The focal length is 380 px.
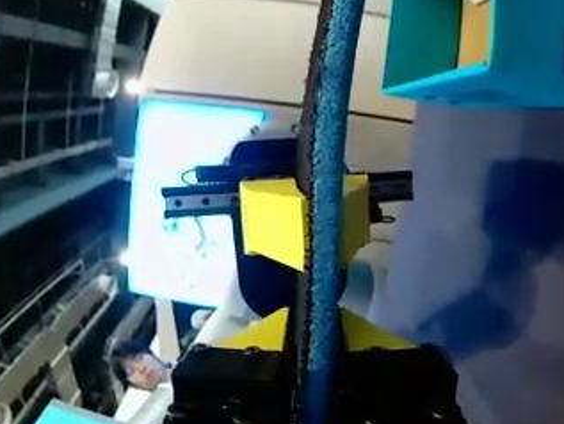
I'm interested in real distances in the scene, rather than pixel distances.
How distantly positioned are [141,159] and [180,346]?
1495mm

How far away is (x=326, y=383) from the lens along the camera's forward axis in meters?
0.08

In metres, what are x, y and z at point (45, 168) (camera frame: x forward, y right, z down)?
(4.603, -3.426, -0.528)

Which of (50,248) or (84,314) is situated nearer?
(50,248)

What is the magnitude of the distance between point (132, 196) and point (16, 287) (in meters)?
3.80

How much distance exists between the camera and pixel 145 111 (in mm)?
1767

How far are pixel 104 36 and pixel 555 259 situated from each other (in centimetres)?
563.7

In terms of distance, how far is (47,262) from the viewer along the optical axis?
465.2 cm

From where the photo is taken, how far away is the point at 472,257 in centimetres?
50.2

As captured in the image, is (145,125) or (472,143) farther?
(145,125)

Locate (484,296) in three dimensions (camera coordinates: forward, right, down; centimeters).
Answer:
(45.1, 27.3, 12.2)

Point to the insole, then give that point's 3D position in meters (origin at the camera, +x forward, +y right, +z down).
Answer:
[344, 20], at (0.066, 0.012, -0.038)

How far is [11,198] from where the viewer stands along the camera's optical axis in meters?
3.99

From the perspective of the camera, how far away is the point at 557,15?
222mm

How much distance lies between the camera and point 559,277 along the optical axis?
302mm

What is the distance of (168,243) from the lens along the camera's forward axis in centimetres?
189.5

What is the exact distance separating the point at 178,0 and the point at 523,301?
2220mm

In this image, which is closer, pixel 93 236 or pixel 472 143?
pixel 472 143
